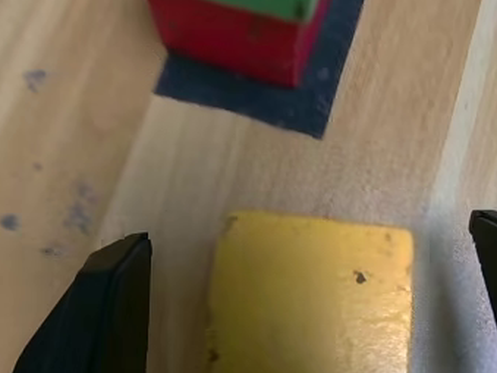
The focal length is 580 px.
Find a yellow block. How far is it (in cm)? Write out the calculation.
Pixel: (310, 328)
Endpoints: (208, 316), (410, 336)
Size in pixels = √((410 - 208)² + (336 - 316)²) = 203 px
Physical size ≈ 3.7 cm
Distance from the camera = focal length × physical size / size in pixels = 580 × 3.7 / 203 = 10.6 cm
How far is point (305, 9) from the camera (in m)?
0.118
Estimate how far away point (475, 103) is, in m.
0.152
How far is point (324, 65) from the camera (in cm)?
15.7
